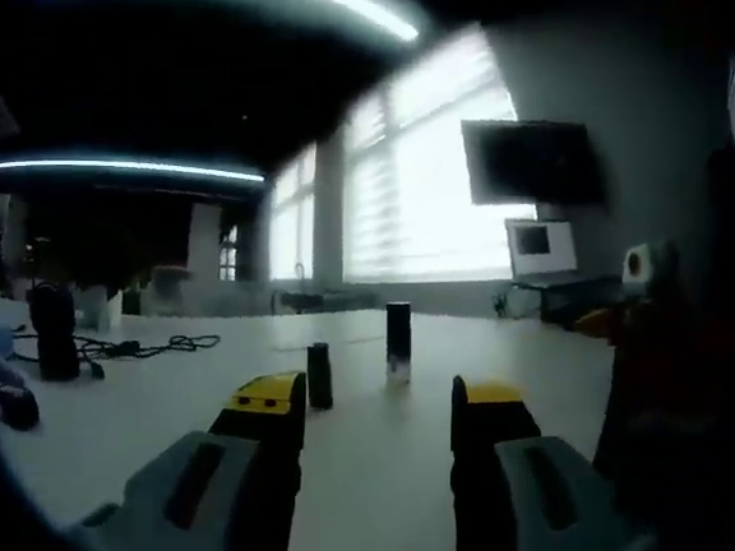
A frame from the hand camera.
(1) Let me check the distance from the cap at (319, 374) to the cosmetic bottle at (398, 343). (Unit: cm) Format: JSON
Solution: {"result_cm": 13.2}
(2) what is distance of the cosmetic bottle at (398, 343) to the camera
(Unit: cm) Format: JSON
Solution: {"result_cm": 38.2}
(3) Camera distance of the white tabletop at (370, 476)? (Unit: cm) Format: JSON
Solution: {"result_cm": 16.8}
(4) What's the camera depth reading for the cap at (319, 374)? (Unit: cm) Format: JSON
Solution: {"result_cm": 29.7}
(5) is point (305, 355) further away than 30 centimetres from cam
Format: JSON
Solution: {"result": true}
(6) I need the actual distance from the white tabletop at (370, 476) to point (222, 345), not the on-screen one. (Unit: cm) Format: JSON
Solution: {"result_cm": 54.6}
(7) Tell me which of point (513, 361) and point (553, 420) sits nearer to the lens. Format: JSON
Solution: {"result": "point (553, 420)"}
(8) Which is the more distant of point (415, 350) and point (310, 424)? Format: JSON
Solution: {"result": "point (415, 350)"}
